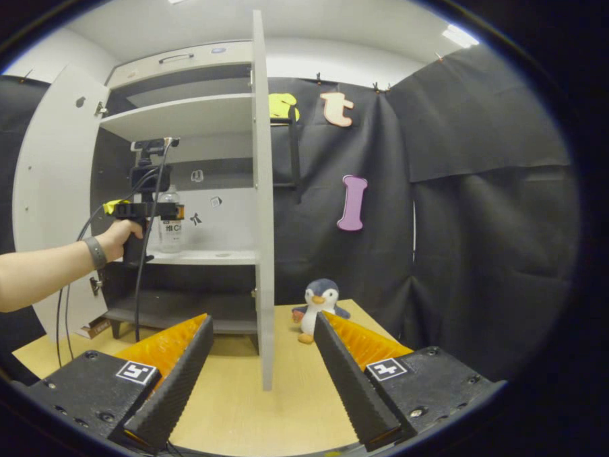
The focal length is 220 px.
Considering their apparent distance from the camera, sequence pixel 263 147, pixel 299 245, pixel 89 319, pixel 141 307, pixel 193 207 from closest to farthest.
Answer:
pixel 263 147 → pixel 89 319 → pixel 141 307 → pixel 193 207 → pixel 299 245

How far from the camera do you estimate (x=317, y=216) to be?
1048 mm

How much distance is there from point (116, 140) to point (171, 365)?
787 millimetres

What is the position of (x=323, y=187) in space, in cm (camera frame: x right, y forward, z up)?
(9.9, 103.8, 22.7)

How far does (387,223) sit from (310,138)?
0.629m

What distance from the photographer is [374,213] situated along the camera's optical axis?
109.0 centimetres

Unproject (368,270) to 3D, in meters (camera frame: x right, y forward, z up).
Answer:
(0.354, 1.127, -0.252)

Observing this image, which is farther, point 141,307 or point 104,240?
point 141,307

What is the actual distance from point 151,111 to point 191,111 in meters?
0.117

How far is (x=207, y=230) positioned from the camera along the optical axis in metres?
0.693

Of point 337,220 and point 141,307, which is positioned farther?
point 337,220

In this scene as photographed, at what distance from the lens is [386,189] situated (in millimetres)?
1085

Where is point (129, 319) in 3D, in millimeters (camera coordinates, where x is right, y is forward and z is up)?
(-464, 399, -291)

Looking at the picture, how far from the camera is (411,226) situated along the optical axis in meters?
1.123

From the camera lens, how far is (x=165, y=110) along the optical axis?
1.332 ft

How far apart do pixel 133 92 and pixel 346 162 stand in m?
1.000

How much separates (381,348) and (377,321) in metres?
1.301

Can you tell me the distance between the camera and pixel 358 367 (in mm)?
79

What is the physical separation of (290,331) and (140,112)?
0.928 metres

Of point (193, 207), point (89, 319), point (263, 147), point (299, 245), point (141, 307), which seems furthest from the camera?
point (299, 245)

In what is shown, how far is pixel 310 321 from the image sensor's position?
63.8 centimetres

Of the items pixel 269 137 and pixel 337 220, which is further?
pixel 337 220

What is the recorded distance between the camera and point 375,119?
104.6cm
